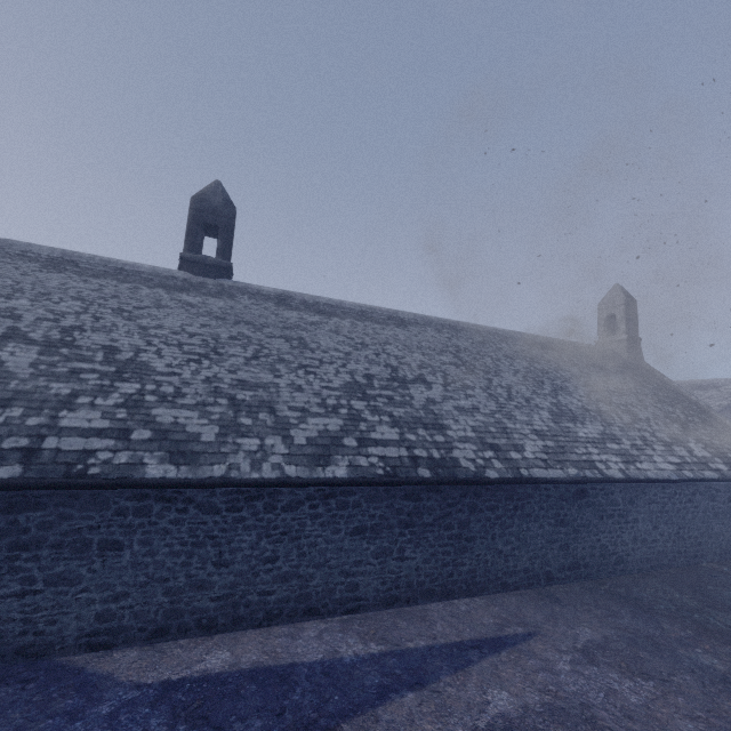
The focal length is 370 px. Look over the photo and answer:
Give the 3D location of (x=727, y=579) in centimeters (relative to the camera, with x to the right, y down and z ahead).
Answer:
(1113, 660, 1126)

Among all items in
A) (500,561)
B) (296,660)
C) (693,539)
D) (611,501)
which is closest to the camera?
(296,660)

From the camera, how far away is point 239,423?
27.7 feet

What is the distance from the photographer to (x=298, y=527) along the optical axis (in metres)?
7.73

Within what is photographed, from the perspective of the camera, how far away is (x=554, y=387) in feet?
49.0

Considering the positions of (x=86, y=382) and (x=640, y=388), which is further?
(x=640, y=388)

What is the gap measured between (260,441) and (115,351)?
4.53 m

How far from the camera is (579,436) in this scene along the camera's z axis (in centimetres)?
1249

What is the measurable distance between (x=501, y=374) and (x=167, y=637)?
12.9m

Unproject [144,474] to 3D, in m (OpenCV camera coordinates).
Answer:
(-4.06, 2.00, 6.71)

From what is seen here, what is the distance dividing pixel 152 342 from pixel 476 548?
10.1 meters

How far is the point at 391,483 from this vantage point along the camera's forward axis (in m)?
8.41

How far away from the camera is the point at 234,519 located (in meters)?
7.29

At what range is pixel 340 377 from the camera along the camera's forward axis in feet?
36.8

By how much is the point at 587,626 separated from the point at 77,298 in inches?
608

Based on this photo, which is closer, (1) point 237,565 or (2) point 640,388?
(1) point 237,565

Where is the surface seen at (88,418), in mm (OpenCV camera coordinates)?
(-5533, 1061, 7301)

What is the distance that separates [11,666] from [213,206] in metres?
13.7

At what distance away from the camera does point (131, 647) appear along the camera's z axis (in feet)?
21.2

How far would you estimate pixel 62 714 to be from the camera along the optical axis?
4.99 m

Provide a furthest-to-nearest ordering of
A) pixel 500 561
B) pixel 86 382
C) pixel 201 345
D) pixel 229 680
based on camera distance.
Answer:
1. pixel 201 345
2. pixel 500 561
3. pixel 86 382
4. pixel 229 680

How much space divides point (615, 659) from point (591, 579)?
4.12 m
